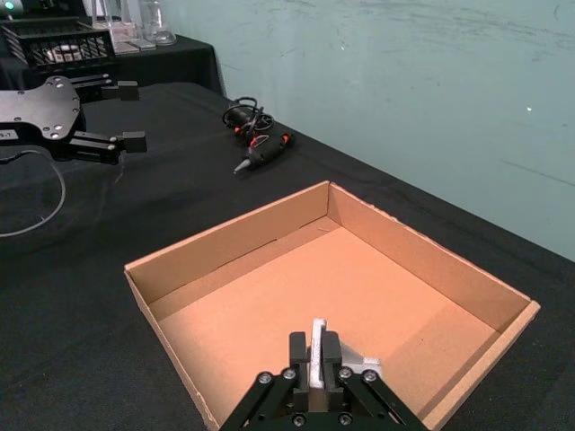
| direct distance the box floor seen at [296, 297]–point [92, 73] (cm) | 103.1 |
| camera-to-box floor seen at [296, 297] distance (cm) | 28.1 |
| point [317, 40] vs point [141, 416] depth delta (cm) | 62.5 |
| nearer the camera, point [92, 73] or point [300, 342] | point [300, 342] |
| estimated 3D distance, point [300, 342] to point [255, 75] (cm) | 106.4 |
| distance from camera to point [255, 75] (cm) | 108.9 |
